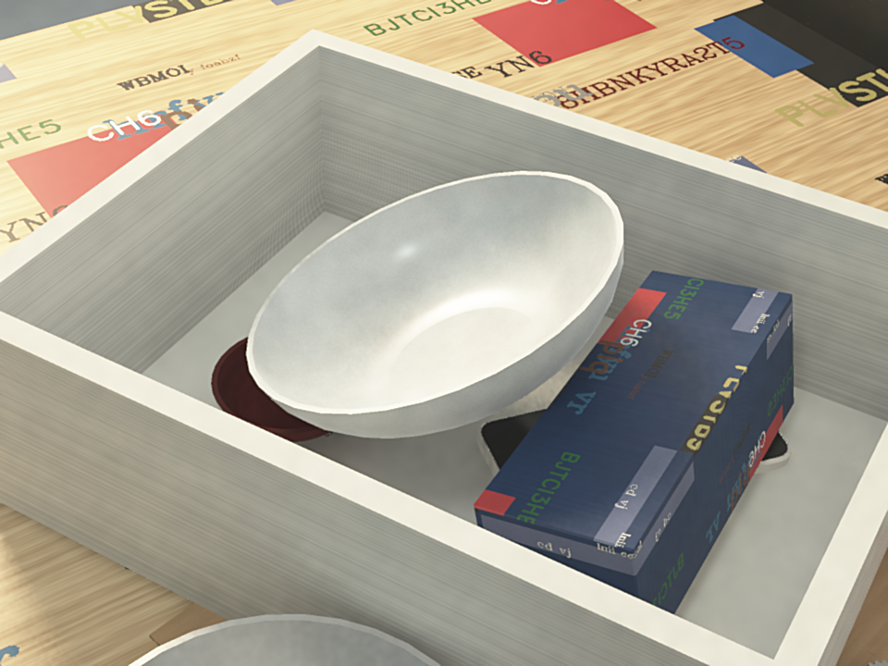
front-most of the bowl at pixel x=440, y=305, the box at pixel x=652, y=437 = The box.
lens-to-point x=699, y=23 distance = 108.9 cm.
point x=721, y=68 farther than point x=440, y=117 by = 25.1 cm.
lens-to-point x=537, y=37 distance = 106.5 cm.
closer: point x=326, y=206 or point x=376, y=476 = Point x=376, y=476.
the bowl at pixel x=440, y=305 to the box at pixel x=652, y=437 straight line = 16.8 cm.
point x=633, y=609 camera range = 49.9 cm.
